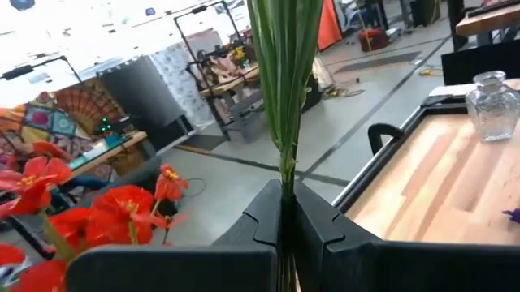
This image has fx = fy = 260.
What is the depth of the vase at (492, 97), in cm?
50.5
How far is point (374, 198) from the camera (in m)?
0.516
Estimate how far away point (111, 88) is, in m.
4.224
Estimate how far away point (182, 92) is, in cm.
487.9
